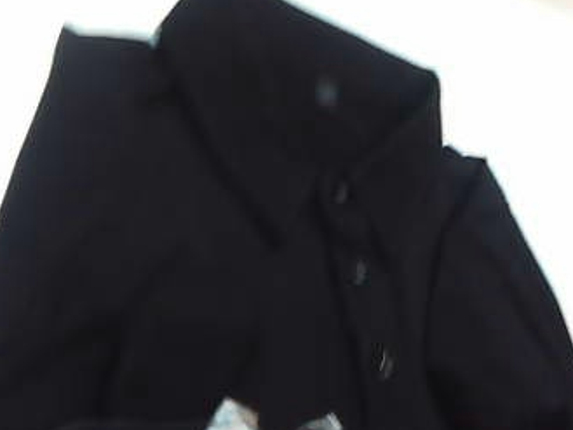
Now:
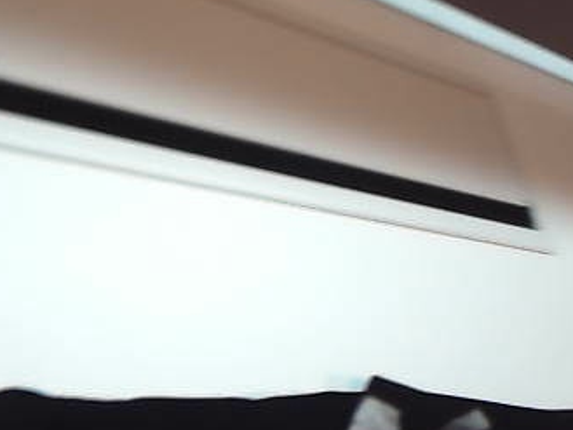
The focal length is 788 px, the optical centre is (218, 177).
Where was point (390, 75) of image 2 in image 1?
out of view
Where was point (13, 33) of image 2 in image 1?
out of view
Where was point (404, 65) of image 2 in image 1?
out of view
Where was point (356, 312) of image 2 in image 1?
out of view
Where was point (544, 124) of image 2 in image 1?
out of view
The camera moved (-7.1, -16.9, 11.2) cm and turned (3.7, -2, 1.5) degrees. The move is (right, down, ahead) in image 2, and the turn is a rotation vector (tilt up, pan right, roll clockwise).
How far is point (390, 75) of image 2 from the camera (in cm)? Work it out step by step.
Same point in image 1: out of view, so can't triangulate
Depth by eye ≈ 43.8 cm
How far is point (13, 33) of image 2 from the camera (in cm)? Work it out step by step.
Same point in image 1: out of view, so can't triangulate
Depth by eye ≈ 28.7 cm
